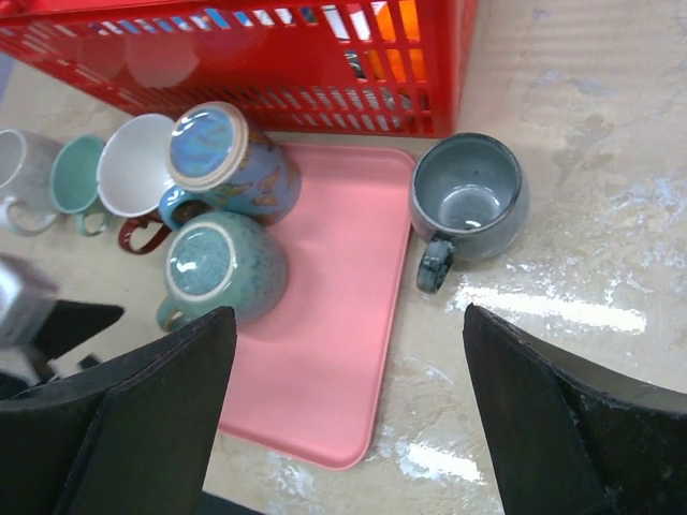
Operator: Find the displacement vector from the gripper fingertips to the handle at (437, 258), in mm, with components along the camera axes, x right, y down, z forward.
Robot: (65, -22, 166)
